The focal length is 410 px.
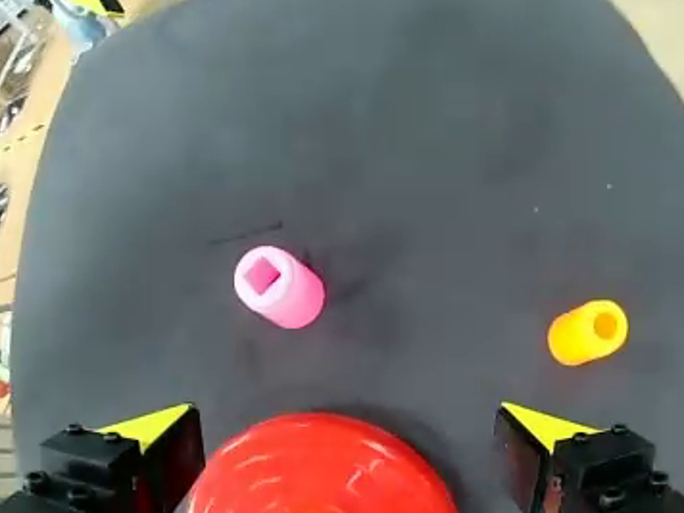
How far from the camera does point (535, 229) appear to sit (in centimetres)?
23.2

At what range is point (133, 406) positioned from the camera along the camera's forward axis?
10.34 inches

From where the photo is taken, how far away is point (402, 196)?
261 millimetres

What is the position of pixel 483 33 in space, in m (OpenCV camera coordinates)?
(0.115, -0.188, 0.289)

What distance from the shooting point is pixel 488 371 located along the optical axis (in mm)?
215

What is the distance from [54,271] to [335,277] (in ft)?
0.942

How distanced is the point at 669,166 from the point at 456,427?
23.7cm

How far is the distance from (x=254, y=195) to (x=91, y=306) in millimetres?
175

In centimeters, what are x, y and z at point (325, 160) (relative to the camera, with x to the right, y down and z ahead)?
(-1.2, -6.8, 28.3)

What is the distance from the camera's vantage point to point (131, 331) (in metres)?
0.281

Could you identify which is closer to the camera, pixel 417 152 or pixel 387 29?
pixel 417 152

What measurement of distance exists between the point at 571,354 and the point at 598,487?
0.499 ft

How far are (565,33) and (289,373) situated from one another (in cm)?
34.7

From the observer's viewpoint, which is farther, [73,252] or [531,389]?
[73,252]

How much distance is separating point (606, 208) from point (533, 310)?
8.7 cm

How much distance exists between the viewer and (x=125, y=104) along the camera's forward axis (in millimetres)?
371

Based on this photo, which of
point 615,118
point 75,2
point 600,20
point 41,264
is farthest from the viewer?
point 41,264

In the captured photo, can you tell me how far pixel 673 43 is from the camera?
3.428 feet

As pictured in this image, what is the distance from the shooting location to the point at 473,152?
258 mm

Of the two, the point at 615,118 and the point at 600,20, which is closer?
the point at 615,118

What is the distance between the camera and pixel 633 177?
223 mm

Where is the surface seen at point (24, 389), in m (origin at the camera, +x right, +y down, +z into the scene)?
(-0.323, 0.129, 0.300)

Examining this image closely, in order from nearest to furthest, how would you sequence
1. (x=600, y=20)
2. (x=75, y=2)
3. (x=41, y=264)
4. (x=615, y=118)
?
1. (x=75, y=2)
2. (x=615, y=118)
3. (x=600, y=20)
4. (x=41, y=264)
